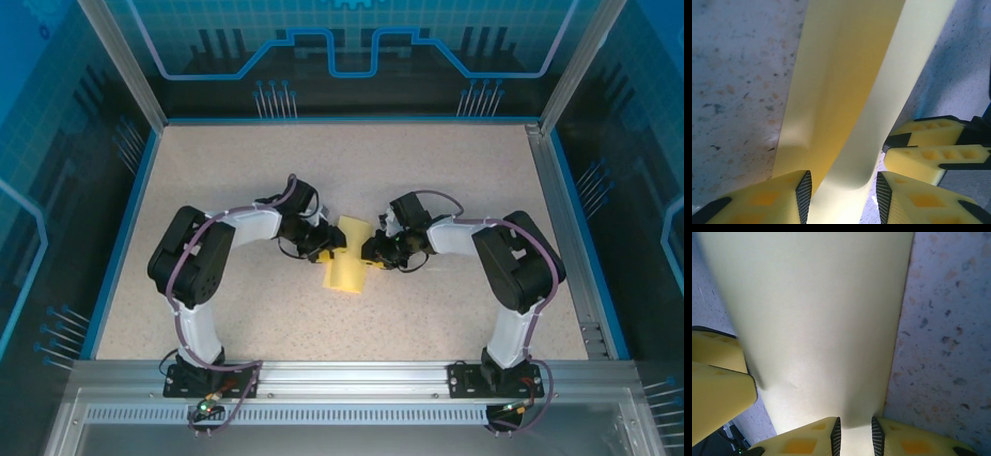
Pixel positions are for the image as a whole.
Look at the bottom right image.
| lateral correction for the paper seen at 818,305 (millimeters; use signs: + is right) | -15 |
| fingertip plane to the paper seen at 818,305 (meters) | 0.005 |
